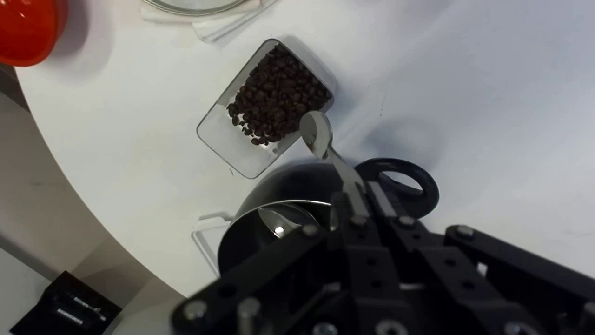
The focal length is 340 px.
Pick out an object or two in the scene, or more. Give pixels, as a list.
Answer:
- spoon [320, 136]

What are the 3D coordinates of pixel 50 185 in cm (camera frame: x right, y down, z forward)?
(-96.6, 6.8, 133.7)

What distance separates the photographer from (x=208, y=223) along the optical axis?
541 mm

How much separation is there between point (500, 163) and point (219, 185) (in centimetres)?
36.5

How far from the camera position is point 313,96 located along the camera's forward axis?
1.132 ft

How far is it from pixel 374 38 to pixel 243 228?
0.284 m

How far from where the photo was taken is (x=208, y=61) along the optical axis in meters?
0.409

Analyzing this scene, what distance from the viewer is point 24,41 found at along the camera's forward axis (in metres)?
0.431

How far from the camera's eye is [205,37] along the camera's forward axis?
373 millimetres

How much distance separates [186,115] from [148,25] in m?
0.115

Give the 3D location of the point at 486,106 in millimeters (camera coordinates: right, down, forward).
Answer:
(198, -64, 356)

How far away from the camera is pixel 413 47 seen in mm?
346

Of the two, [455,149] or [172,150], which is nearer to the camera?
[455,149]

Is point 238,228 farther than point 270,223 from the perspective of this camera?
No

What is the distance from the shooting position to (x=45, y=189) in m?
1.318

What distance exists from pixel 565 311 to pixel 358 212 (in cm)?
6.9

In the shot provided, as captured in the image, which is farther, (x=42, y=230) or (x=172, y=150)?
(x=42, y=230)

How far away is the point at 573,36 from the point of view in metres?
0.309
